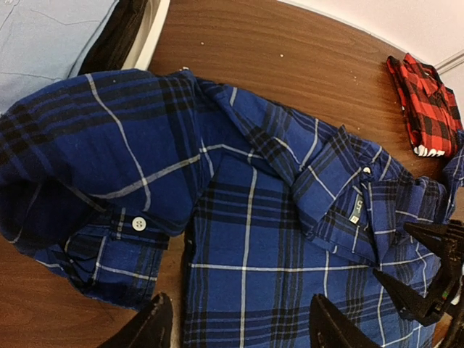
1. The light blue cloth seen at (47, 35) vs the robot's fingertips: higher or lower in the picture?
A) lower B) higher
B
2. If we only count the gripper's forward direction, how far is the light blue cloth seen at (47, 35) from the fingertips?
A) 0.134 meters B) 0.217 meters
A
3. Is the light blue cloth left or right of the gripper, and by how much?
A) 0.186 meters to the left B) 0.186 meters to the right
A
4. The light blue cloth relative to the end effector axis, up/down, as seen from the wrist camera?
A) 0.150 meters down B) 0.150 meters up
B
